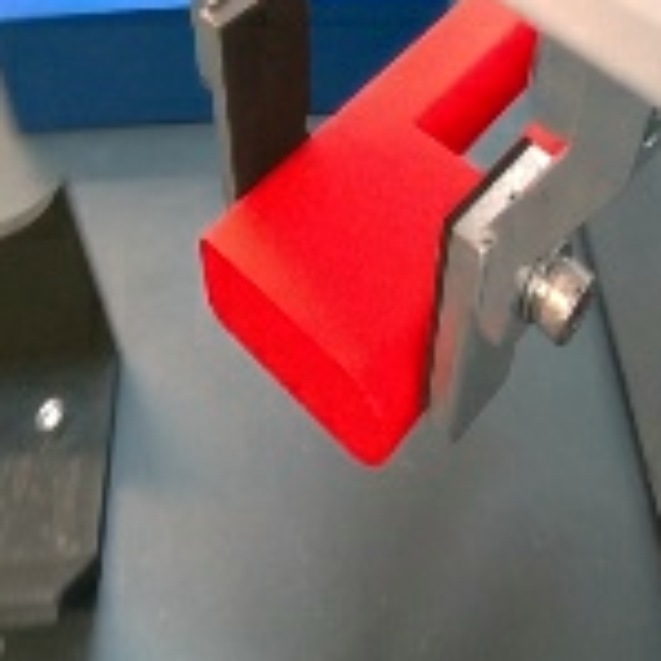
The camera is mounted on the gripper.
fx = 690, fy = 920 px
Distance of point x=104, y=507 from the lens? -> 260 mm
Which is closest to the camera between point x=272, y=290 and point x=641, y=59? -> Point x=641, y=59
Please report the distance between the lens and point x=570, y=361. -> 289 mm
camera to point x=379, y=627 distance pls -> 236 mm
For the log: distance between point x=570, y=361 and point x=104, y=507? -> 193 mm
